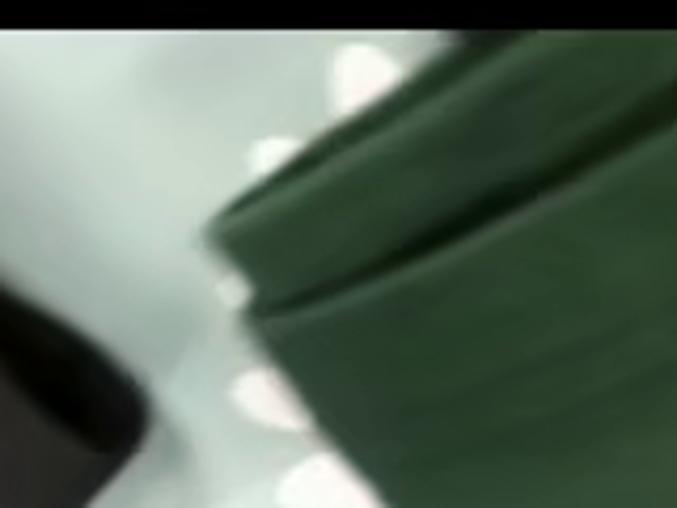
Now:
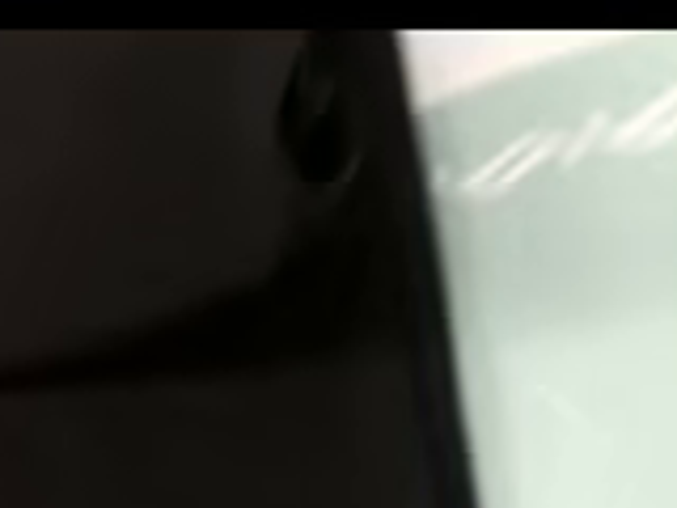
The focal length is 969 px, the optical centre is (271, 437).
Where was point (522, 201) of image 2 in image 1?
out of view
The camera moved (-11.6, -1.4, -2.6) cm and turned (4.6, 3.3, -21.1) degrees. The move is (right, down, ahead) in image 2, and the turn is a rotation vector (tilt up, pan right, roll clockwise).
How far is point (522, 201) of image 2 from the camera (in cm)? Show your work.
In image 1: out of view, so can't triangulate
Estimated depth: about 21.9 cm
